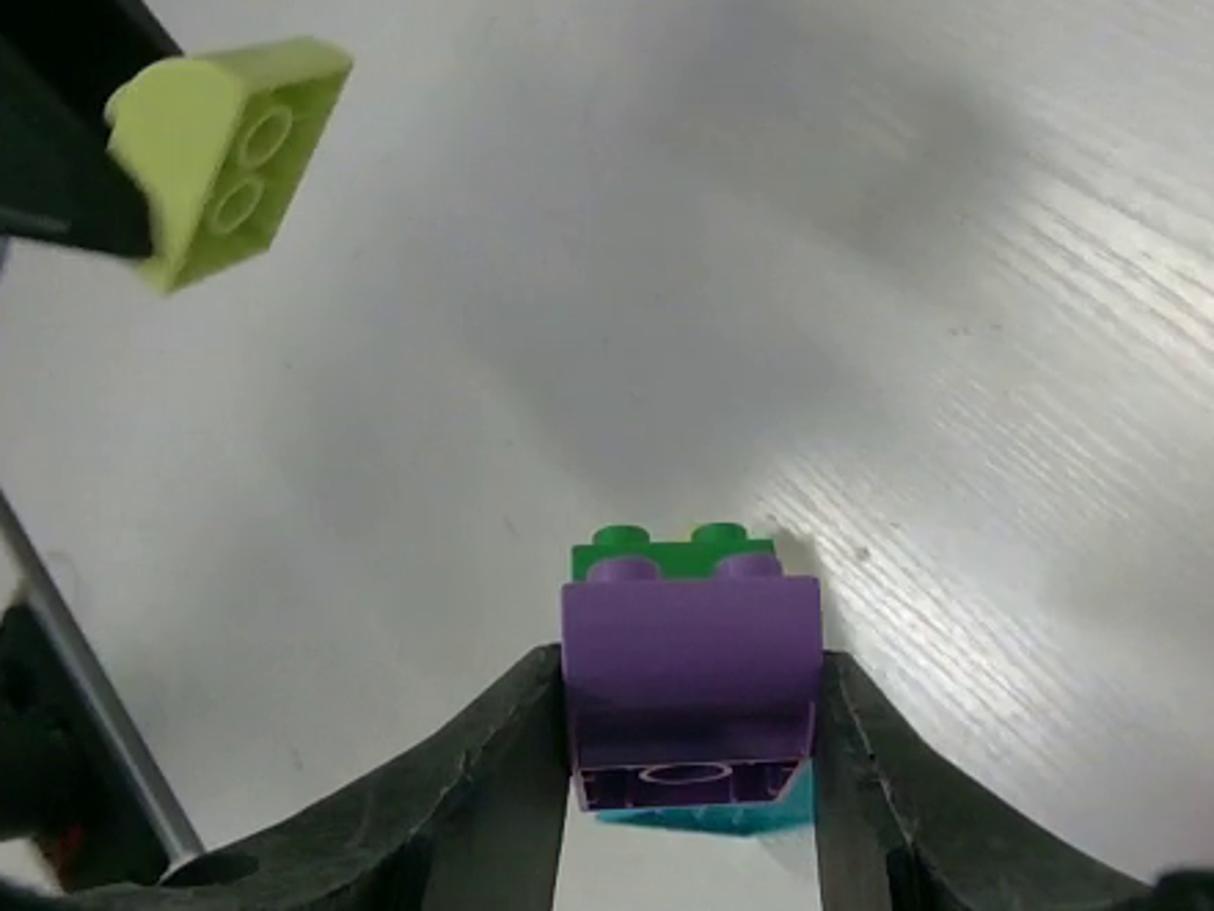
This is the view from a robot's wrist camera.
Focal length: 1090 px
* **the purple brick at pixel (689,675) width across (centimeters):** 3.1
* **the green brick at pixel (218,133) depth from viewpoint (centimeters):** 17.6
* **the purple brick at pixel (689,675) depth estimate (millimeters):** 134
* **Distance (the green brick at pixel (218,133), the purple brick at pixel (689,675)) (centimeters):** 12.2
